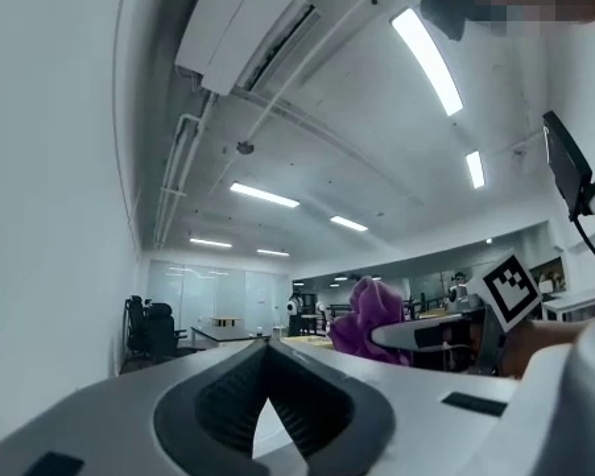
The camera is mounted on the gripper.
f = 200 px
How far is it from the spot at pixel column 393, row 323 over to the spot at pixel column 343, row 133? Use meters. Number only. 3.02
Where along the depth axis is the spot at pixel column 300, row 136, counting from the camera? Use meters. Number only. 2.84
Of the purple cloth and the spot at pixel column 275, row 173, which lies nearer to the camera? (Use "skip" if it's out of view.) purple cloth
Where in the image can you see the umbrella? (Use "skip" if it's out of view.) skip
